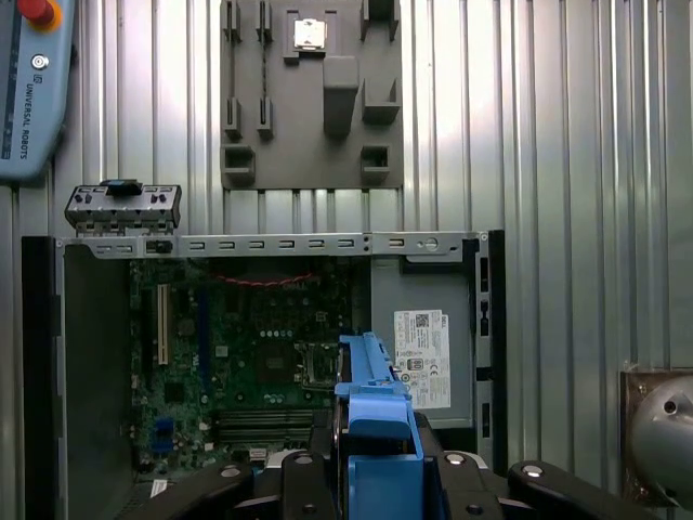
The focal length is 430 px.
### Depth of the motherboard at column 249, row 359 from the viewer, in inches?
~18.4 in

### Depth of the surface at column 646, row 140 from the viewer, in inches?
~20.1 in

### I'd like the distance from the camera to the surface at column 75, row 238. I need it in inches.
~12.4 in

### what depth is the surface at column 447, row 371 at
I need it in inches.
~13.2 in

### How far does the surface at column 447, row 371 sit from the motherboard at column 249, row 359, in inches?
~9.0 in

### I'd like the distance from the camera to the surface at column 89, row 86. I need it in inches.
~19.1 in

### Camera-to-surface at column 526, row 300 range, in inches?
~19.7 in

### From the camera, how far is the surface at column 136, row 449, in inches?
~18.2 in

